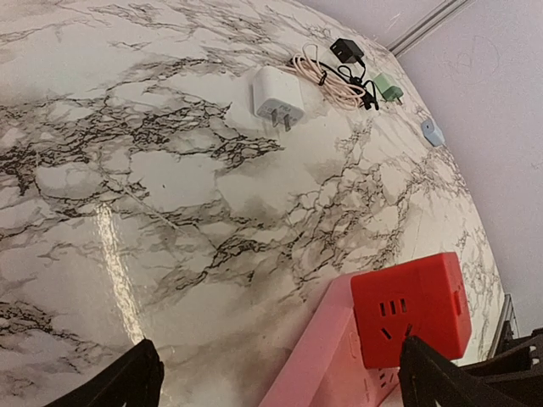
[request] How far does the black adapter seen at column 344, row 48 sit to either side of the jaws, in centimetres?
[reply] right 10.0 cm
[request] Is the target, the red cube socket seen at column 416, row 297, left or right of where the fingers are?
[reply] right
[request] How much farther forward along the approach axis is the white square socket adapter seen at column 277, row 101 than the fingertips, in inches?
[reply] 6.8 in
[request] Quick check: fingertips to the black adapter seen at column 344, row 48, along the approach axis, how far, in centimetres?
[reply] 38.8 cm
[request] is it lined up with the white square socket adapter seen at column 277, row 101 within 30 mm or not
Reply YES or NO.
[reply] NO
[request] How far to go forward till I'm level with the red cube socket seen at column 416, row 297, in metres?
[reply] 0.039 m
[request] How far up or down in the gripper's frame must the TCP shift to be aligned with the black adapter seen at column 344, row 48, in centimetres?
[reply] up 15.0 cm
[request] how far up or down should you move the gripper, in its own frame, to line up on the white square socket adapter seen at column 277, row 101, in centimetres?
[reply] up 7.4 cm
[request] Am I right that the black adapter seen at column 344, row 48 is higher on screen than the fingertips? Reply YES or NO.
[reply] YES
